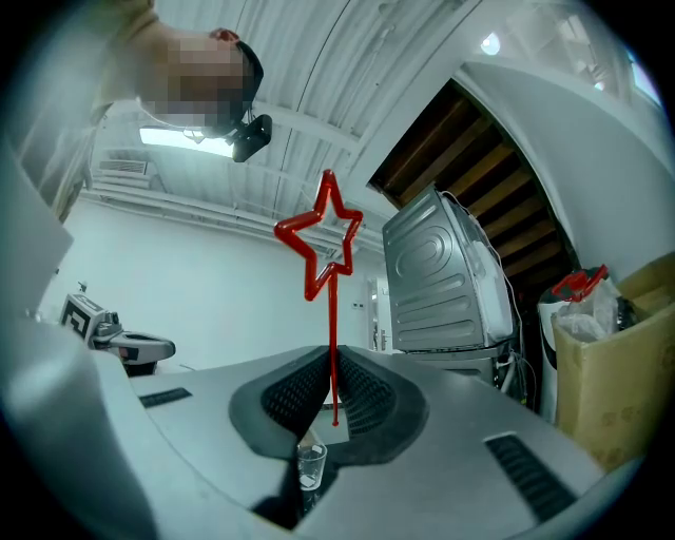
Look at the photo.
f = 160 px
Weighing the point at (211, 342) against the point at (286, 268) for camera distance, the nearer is the point at (211, 342).
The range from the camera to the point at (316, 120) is 3.6 feet.
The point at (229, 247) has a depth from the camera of 6.5 feet.
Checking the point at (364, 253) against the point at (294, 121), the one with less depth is the point at (294, 121).
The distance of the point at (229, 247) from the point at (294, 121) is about 5.8 feet.
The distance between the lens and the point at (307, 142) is 4.4 feet.
